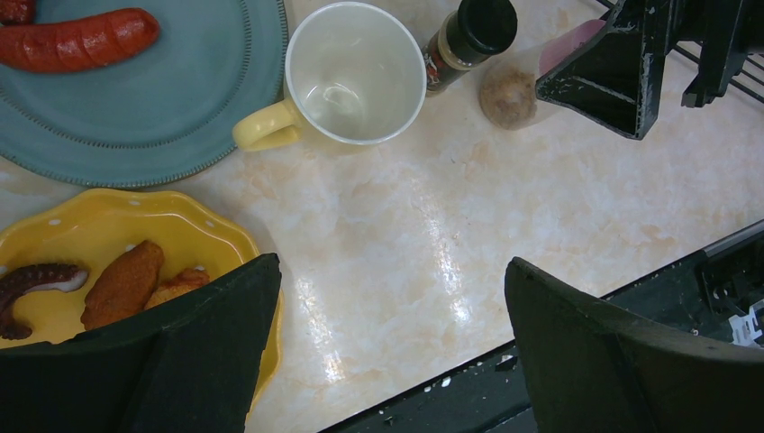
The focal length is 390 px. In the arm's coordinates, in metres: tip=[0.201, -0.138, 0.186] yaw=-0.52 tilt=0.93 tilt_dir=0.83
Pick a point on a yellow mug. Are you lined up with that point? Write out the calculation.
Yellow mug: at (356, 72)
Spot straight below the gripper: (329, 245)
Offset right in the image ≈ 0.013 m
Offset up in the image ≈ 0.128 m
Image right, in the arm's axes = (cos(yaw), sin(yaw)) = (cos(-0.52), sin(-0.52)) = (0.868, -0.497)
Image up, in the arm's axes = (-sin(yaw), cos(yaw)) = (0.497, 0.868)
Move = offset right × image right + offset up × image up = 0.013 × (0.868, -0.497) + 0.128 × (0.497, 0.868) = (0.075, 0.105) m
Target = tip + move = (0.201, -0.138) + (0.075, 0.105) = (0.276, -0.033) m
Distance to move = √(0.075² + 0.105²) = 0.129 m
Lined up (within 0.02 m)? 0.129 ≥ 0.02, so no
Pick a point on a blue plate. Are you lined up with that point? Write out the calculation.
Blue plate: at (153, 108)
Spot straight below the gripper: (329, 245)
Offset right in the image ≈ -0.126 m
Offset up in the image ≈ 0.098 m
Image right, in the arm's axes = (cos(yaw), sin(yaw)) = (cos(-0.52), sin(-0.52)) = (0.868, -0.497)
Image up, in the arm's axes = (-sin(yaw), cos(yaw)) = (0.497, 0.868)
Move = offset right × image right + offset up × image up = -0.126 × (0.868, -0.497) + 0.098 × (0.497, 0.868) = (-0.061, 0.148) m
Target = tip + move = (0.201, -0.138) + (-0.061, 0.148) = (0.140, 0.010) m
Distance to move = √((-0.061)² + 0.148²) = 0.160 m
Lined up (within 0.02 m)? 0.160 ≥ 0.02, so no
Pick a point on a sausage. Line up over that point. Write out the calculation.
Sausage: at (81, 41)
Spot straight below the gripper: (329, 245)
Offset right in the image ≈ -0.158 m
Offset up in the image ≈ 0.129 m
Image right, in the arm's axes = (cos(yaw), sin(yaw)) = (cos(-0.52), sin(-0.52)) = (0.868, -0.497)
Image up, in the arm's axes = (-sin(yaw), cos(yaw)) = (0.497, 0.868)
Move = offset right × image right + offset up × image up = -0.158 × (0.868, -0.497) + 0.129 × (0.497, 0.868) = (-0.073, 0.190) m
Target = tip + move = (0.201, -0.138) + (-0.073, 0.190) = (0.128, 0.052) m
Distance to move = √((-0.073)² + 0.190²) = 0.204 m
Lined up before moving (within 0.02 m)? 0.204 ≥ 0.02, so no
